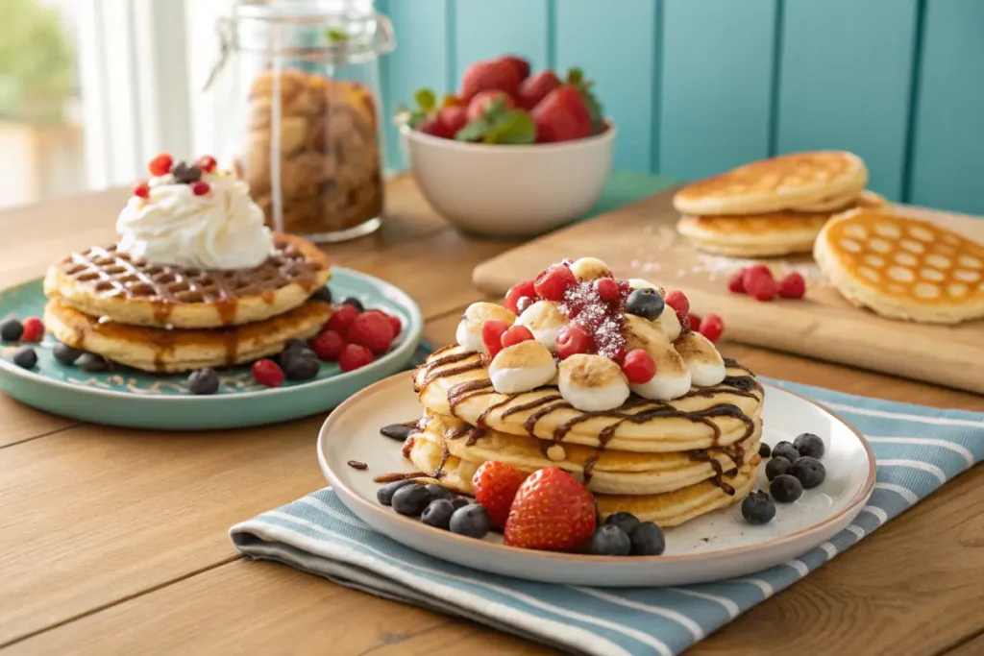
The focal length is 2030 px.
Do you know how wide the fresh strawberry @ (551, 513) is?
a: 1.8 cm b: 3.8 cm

b

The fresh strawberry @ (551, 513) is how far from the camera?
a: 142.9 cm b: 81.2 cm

b

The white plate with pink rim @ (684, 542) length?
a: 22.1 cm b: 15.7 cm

a

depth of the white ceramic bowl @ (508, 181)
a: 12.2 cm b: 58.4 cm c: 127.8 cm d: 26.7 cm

c

